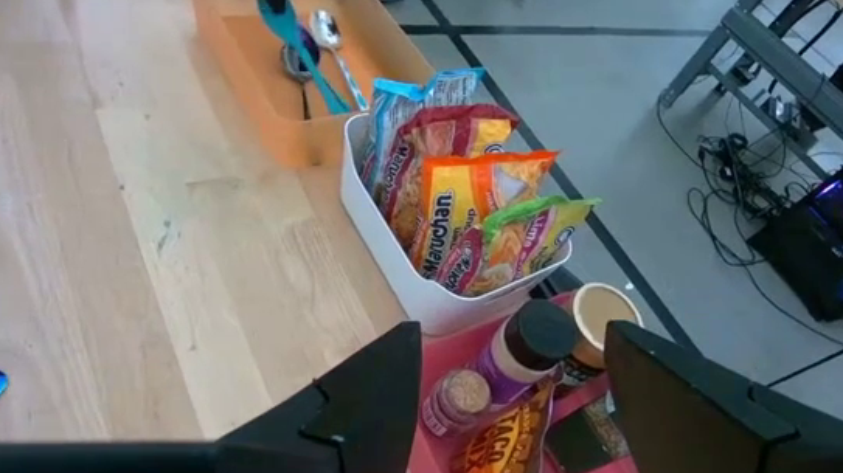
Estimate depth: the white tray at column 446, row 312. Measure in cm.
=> Depth: 39.0 cm.
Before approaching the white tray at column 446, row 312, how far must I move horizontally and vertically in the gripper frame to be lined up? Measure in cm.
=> It's 2.5 cm to the left and 12.3 cm down in the gripper's frame.
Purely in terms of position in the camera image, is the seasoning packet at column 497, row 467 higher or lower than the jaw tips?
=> The seasoning packet at column 497, row 467 is lower in the camera image.
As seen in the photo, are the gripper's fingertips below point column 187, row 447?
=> No.
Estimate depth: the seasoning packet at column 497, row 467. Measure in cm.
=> Depth: 29.8 cm.
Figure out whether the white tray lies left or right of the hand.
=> That's left.
